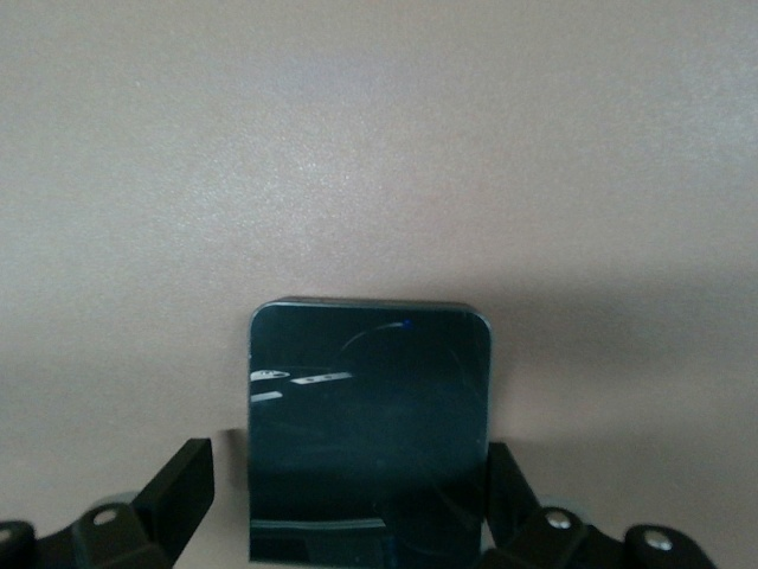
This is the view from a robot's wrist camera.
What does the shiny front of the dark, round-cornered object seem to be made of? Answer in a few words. Glass or glossy plastic
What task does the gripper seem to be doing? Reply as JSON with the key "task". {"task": "gripping or picking up a dark, phone-like object"}
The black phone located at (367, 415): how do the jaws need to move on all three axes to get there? 0.6 cm to the right, then 2.3 cm up, then 2.2 cm back
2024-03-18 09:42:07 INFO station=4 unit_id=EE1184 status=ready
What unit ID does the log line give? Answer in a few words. EE1184
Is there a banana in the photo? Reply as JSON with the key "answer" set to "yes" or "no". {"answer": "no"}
